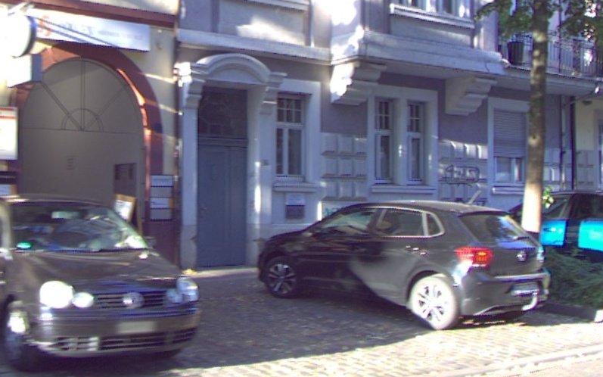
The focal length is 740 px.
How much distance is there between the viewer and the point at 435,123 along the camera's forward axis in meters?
18.7

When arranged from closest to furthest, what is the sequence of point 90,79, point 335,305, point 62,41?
point 335,305 → point 62,41 → point 90,79

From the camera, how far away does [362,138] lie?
55.8ft

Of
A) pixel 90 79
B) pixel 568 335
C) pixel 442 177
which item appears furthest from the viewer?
pixel 442 177

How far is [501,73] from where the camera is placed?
18.9 m

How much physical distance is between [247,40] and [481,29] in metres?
6.37

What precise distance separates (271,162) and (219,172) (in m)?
1.18

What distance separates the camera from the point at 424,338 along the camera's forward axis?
859cm

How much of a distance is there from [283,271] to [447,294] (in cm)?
272

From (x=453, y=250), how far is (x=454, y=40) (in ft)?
32.2

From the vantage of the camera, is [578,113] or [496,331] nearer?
[496,331]

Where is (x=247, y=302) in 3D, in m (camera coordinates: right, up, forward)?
(-0.74, -1.46, 10.06)

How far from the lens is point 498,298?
9.27 meters

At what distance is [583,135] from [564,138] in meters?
0.90

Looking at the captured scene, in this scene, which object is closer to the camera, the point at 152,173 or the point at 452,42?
the point at 152,173

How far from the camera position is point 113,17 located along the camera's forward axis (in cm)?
1274

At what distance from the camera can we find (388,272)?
975cm

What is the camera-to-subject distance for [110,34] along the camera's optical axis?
12606mm

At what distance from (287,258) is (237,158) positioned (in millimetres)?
4558

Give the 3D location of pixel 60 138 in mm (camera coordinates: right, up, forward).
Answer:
(-5599, 1149, 16791)

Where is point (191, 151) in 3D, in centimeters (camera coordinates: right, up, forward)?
(-208, 67, 1401)

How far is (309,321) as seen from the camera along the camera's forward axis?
9084 millimetres

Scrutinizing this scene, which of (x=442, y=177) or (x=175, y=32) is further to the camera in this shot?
(x=442, y=177)
